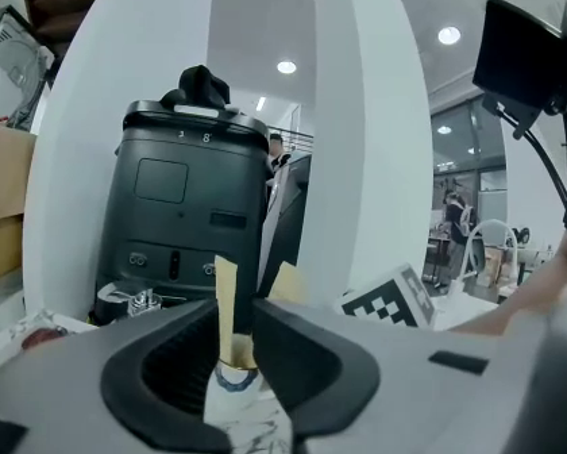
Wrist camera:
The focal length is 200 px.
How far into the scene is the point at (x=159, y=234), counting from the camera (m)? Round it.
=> 0.52
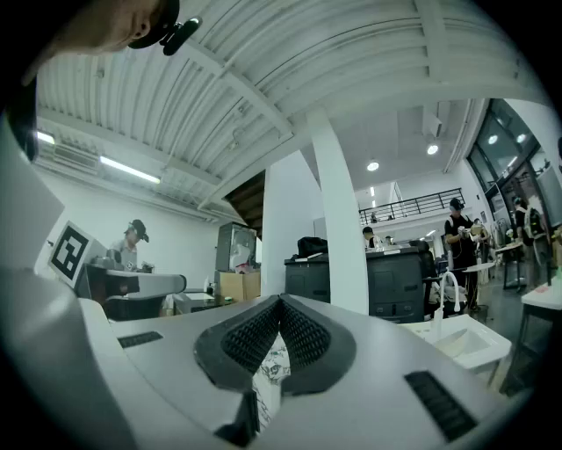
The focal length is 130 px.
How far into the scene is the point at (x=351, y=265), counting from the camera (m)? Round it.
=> 0.70
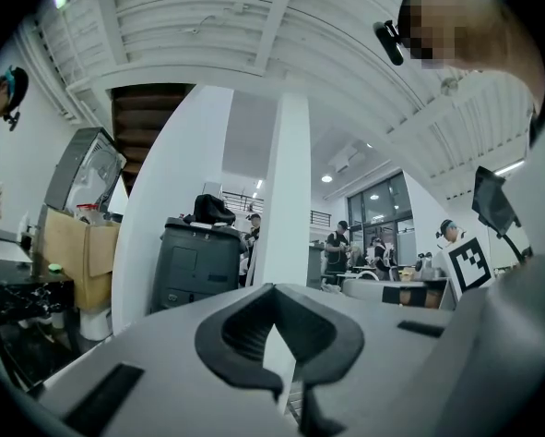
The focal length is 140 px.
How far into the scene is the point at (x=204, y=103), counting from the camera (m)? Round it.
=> 1.09
